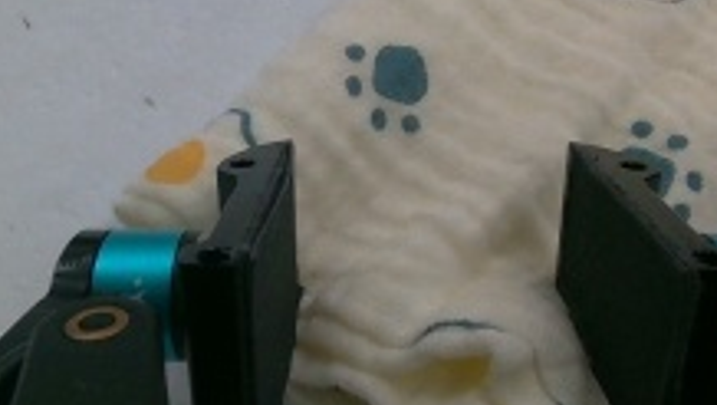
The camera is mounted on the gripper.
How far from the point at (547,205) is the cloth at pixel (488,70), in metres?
0.023 meters
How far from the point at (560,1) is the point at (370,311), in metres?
0.064 meters
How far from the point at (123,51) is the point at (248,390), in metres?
0.091 meters
